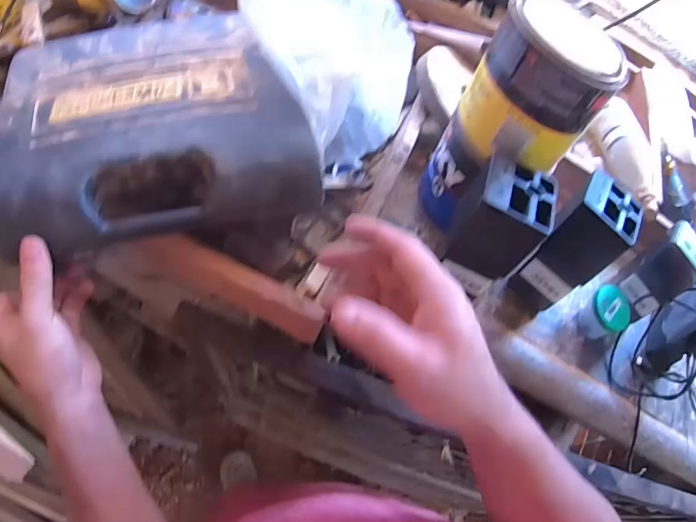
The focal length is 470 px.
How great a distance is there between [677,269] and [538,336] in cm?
17.6

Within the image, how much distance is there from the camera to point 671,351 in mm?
461

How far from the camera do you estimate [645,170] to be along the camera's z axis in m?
0.493

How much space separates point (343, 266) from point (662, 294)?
1.235 feet

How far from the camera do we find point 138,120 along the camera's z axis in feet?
1.097

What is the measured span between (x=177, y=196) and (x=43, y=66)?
0.189 meters

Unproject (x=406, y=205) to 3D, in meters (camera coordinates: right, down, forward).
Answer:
(0.063, -0.059, 0.502)

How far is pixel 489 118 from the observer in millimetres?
362

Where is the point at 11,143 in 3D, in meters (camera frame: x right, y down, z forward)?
(-0.264, -0.099, 0.300)

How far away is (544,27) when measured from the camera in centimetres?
28.9

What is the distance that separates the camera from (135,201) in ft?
1.175

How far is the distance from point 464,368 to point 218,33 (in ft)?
1.182

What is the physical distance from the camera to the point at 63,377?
0.286 meters

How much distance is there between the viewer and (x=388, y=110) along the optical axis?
439 millimetres

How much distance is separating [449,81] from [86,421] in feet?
1.599

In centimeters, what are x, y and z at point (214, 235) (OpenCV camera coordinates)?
(-11.0, -2.2, 38.3)

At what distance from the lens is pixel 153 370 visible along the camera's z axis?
53.61 inches
